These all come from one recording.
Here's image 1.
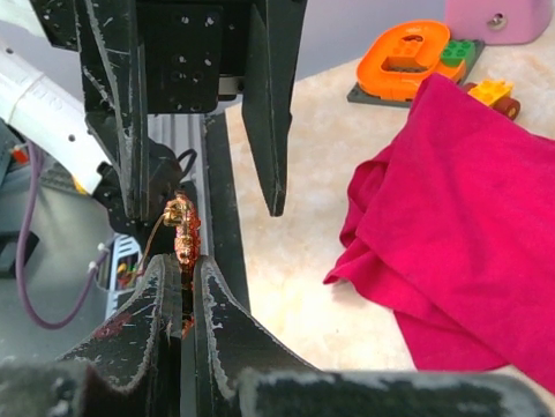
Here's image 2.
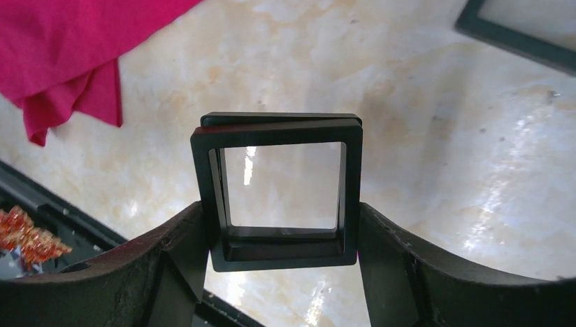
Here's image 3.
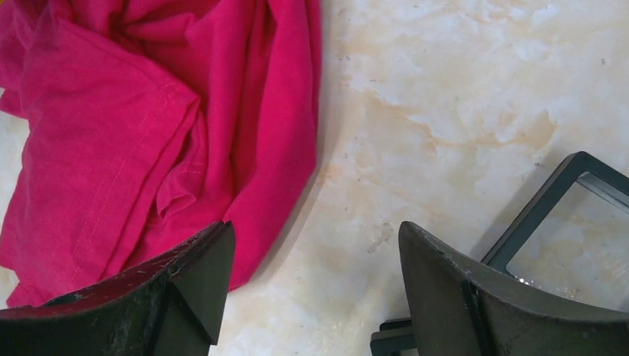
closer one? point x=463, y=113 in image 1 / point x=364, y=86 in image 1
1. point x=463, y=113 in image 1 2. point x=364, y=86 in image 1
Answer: 1
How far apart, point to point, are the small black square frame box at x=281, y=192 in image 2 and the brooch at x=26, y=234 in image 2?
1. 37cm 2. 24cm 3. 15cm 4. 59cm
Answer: 3
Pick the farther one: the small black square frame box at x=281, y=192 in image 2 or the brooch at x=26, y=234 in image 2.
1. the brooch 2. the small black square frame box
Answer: 2
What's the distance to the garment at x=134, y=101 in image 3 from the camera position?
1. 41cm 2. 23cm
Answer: 2
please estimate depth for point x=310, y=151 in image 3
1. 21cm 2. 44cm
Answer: 1
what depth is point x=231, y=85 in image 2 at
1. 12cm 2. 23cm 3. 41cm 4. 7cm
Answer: 2
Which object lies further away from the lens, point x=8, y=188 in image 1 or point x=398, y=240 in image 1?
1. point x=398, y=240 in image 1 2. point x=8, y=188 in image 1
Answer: 2
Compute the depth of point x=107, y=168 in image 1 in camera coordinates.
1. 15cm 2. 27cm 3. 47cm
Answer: 3
